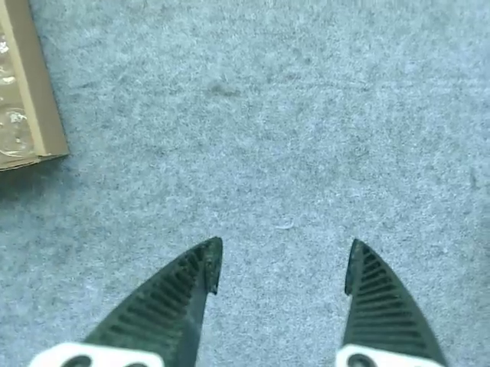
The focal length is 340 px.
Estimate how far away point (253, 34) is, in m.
0.248
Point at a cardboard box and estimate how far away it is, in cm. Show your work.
Pixel: (31, 129)
Edges: (34, 24), (34, 163)
Apparent size = 163 - 24 = 139 px
True size ≈ 9.1 cm
Depth = focal length * true size / apparent size = 340 * 9.1 / 139 = 22.3 cm
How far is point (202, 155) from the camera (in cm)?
25.5
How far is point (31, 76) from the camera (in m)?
0.206
